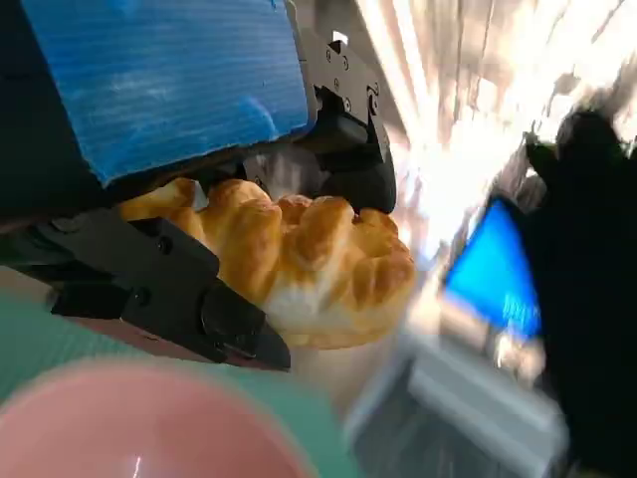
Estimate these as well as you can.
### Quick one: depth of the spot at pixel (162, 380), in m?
0.277

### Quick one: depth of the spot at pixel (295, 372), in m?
1.916

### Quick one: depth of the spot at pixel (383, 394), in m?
1.335

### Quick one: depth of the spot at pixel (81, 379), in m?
0.233

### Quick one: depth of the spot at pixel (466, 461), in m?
1.239

